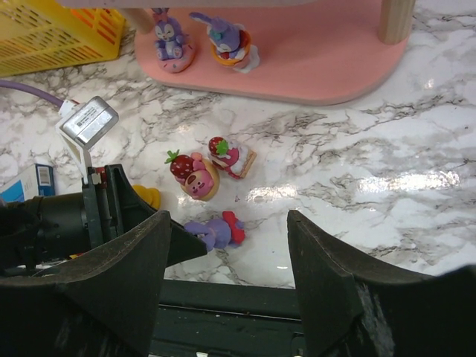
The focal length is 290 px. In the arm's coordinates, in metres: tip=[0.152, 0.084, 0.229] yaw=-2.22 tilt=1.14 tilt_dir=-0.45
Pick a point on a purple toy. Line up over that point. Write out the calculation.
Purple toy: at (169, 33)
Where the gripper would land: (307, 234)
Error right in the picture ~ -0.151 m
Error up in the picture ~ 0.266 m
Picture right, in the arm's axes = (cos(yaw), sin(yaw)) = (cos(-2.22), sin(-2.22)) = (-0.605, -0.797)
Picture up, in the arm's axes = (-sin(yaw), cos(yaw)) = (0.797, -0.605)
Move = error right * picture right + error up * picture up = -0.151 * (-0.605, -0.797) + 0.266 * (0.797, -0.605) = (0.303, -0.041) m
Goal = tip + move = (0.152, 0.084) + (0.303, -0.041) = (0.455, 0.043) m
Length of the move = sqrt(0.303**2 + (-0.041)**2) = 0.306 m
Lined up to begin with (within 0.02 m)? 0.306 >= 0.02, so no
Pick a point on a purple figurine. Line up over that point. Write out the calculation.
Purple figurine: at (220, 232)
Where the gripper would land: (307, 234)
Error right in the picture ~ -0.091 m
Error up in the picture ~ 0.002 m
Picture right, in the arm's axes = (cos(yaw), sin(yaw)) = (cos(-2.22), sin(-2.22)) = (-0.605, -0.797)
Picture up, in the arm's axes = (-sin(yaw), cos(yaw)) = (0.797, -0.605)
Move = error right * picture right + error up * picture up = -0.091 * (-0.605, -0.797) + 0.002 * (0.797, -0.605) = (0.057, 0.071) m
Goal = tip + move = (0.152, 0.084) + (0.057, 0.071) = (0.209, 0.155) m
Length of the move = sqrt(0.057**2 + 0.071**2) = 0.091 m
Lined up to begin with (within 0.02 m)? 0.091 >= 0.02, so no
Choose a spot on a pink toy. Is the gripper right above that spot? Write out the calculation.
Pink toy: at (232, 156)
Where the gripper would land: (307, 234)
Error right in the picture ~ -0.075 m
Error up in the picture ~ 0.092 m
Picture right, in the arm's axes = (cos(yaw), sin(yaw)) = (cos(-2.22), sin(-2.22)) = (-0.605, -0.797)
Picture up, in the arm's axes = (-sin(yaw), cos(yaw)) = (0.797, -0.605)
Move = error right * picture right + error up * picture up = -0.075 * (-0.605, -0.797) + 0.092 * (0.797, -0.605) = (0.119, 0.004) m
Goal = tip + move = (0.152, 0.084) + (0.119, 0.004) = (0.271, 0.088) m
Length of the move = sqrt(0.119**2 + 0.004**2) = 0.119 m
Lined up (within 0.02 m)? 0.119 >= 0.02, so no
